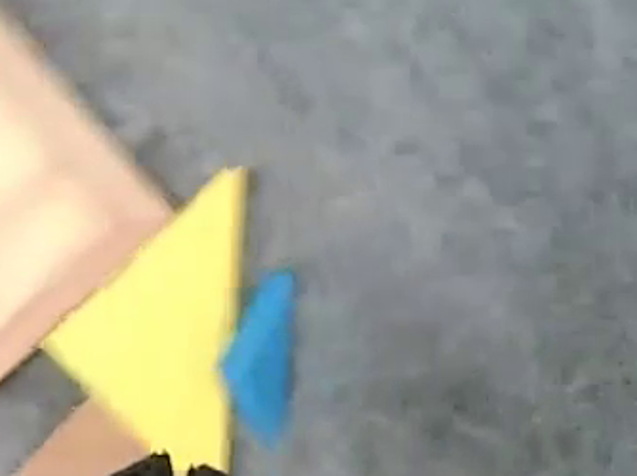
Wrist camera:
How long does the small blue triangle at x=266, y=358 measure from end to end, in centimeters?
4.5 cm

how far apart the small blue triangle at x=266, y=358 and the tray at x=27, y=63
I need it in centimeters.
9.7 cm

What's the camera's distance to the tray, in centimeters?
21.7 cm

Looking at this photo, what's the depth of the small blue triangle at x=266, y=358, in centimeters?
22.9 cm

